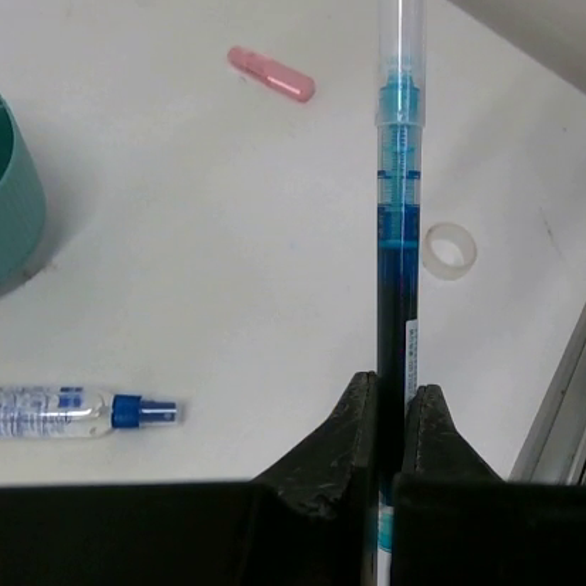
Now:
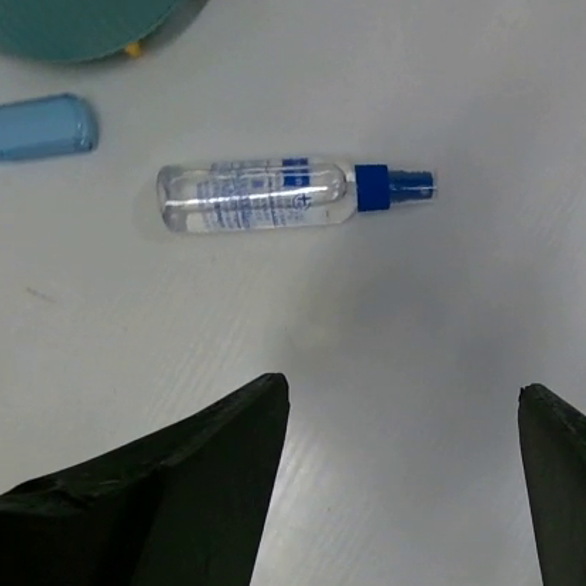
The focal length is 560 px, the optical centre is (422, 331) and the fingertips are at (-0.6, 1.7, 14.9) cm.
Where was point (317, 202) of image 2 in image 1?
[80, 419]
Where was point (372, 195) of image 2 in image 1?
[124, 416]
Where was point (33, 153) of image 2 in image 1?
out of view
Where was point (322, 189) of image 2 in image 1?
[87, 410]
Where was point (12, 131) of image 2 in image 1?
out of view
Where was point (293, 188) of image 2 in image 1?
[64, 408]
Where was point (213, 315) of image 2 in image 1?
out of view
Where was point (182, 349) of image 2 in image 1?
out of view
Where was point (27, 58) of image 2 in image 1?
out of view
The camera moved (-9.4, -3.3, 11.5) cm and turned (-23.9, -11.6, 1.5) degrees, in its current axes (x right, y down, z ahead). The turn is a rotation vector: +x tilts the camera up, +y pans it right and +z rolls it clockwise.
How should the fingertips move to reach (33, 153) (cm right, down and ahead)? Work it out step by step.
In image 1: out of view, so can't triangulate
Estimated depth ~ 26.6 cm
Right of the camera ~ -18.8 cm
Down from the camera ~ -8.6 cm
From the fingertips = (right, down, depth) - fingertips = (-18.8, -8.6, 26.6) - (-0.6, 1.7, 14.9) = (-18.2, -10.3, 11.7) cm
Would closing now pinch that exact spot? no
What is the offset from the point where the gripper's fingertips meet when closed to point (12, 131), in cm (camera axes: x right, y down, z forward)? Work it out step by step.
In image 1: out of view, so can't triangulate
Estimated depth ~ 25.9 cm
Right of the camera ~ -19.3 cm
Down from the camera ~ -9.4 cm
From the fingertips = (right, down, depth) - fingertips = (-19.3, -9.4, 25.9) - (-0.6, 1.7, 14.9) = (-18.7, -11.1, 11.0) cm
Would closing now pinch that exact spot? no
